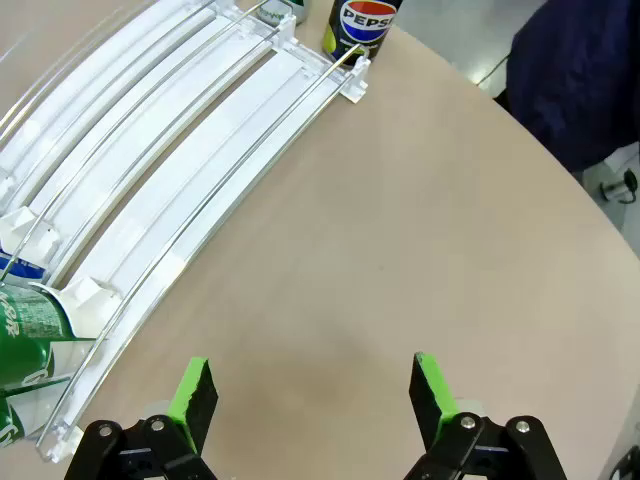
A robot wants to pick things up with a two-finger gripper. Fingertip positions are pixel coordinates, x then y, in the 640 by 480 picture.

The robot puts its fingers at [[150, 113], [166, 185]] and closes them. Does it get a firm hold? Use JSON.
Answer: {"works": true}

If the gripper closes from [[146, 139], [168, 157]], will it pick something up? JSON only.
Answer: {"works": true}

